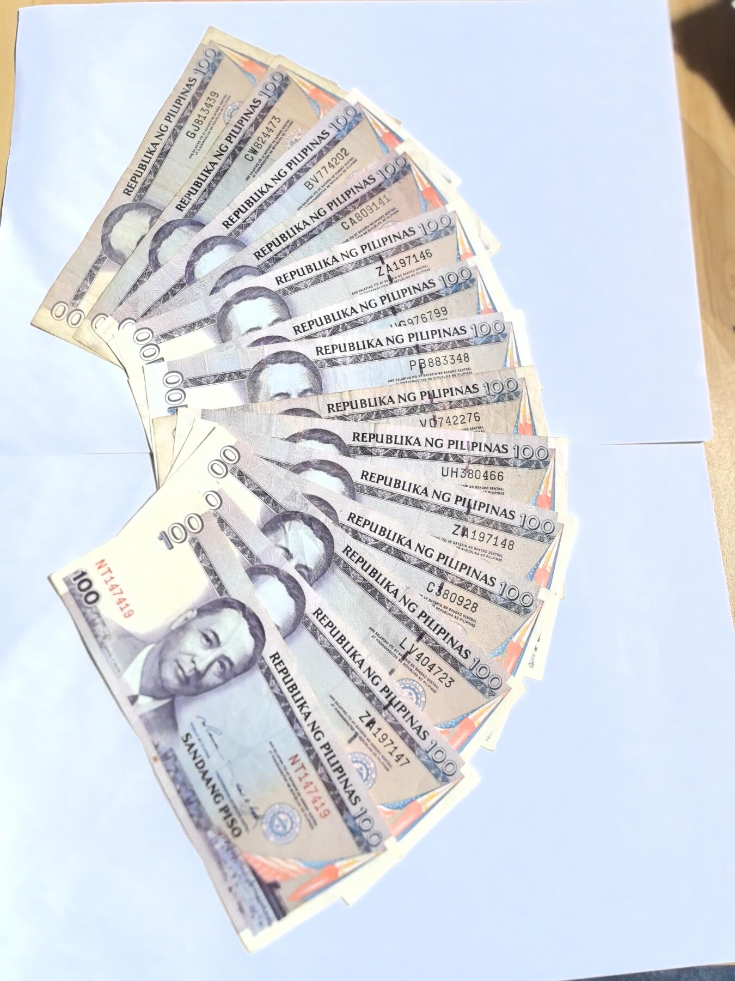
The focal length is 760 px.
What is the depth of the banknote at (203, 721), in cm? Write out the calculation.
Opposite edges: (121, 537), (325, 908)
Actual size ≈ 16.2 cm
Apparent size = √((325 − 121)² + (908 − 537)²) = 423 px
Distance from the camera = focal length × actual size / apparent size = 760 × 16.2 / 423 = 29.1 cm
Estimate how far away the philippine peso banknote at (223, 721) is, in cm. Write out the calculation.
Opposite edges: (121, 537), (324, 908)
Actual size ≈ 16.2 cm
Apparent size = √((324 − 121)² + (908 − 537)²) = 423 px
Distance from the camera = focal length × actual size / apparent size = 760 × 16.2 / 423 = 29.1 cm
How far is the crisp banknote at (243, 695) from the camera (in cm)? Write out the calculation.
Opposite edges: (121, 536), (325, 907)
Actual size ≈ 16.2 cm
Apparent size = √((325 − 121)² + (907 − 536)²) = 423 px
Distance from the camera = focal length × actual size / apparent size = 760 × 16.2 / 423 = 29.1 cm
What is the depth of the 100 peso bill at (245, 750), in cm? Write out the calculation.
Opposite edges: (127, 535), (325, 907)
Actual size ≈ 16.1 cm
Apparent size = √((325 − 127)² + (907 − 535)²) = 421 px
Distance from the camera = focal length × actual size / apparent size = 760 × 16.1 / 421 = 29.1 cm
